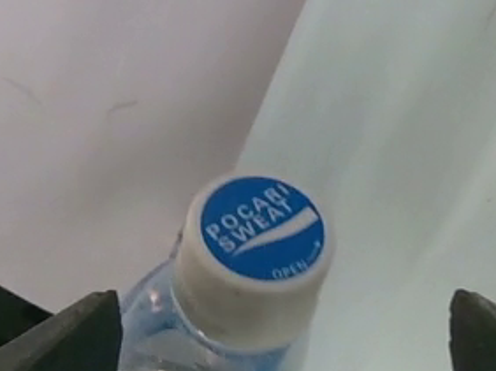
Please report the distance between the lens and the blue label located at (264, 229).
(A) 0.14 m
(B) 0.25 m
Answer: A
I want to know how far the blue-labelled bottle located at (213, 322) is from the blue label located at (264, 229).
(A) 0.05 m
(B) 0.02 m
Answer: B
